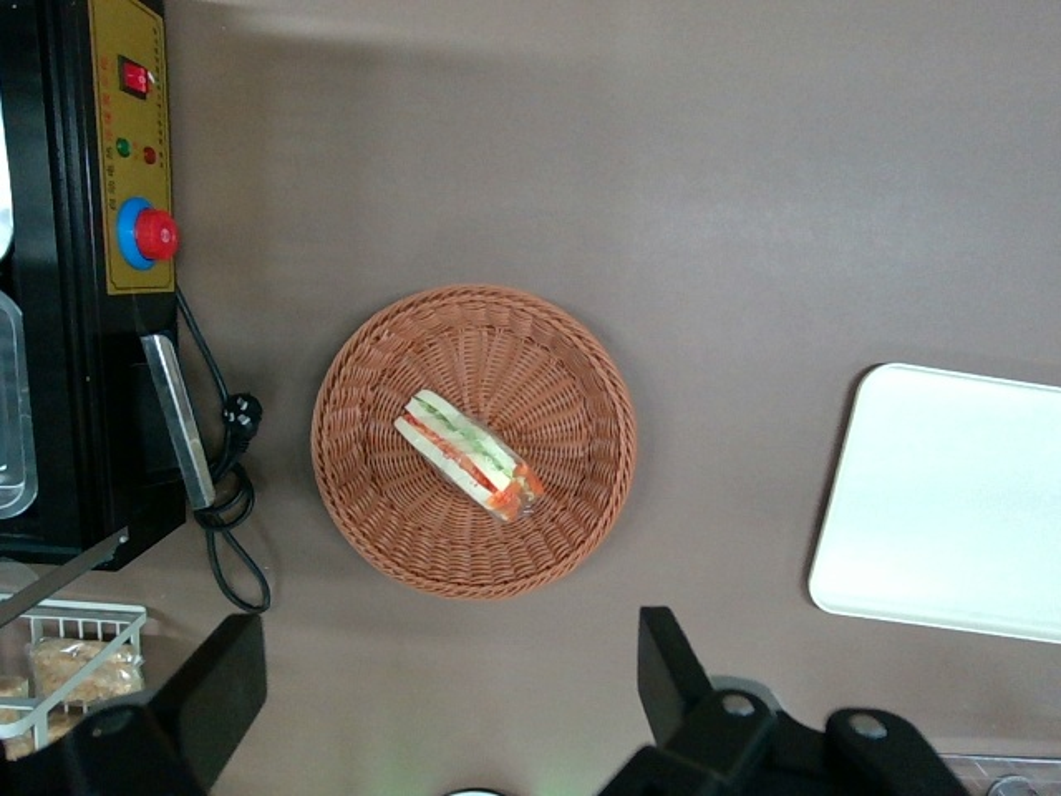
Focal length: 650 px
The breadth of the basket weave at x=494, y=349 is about 29.1 cm.
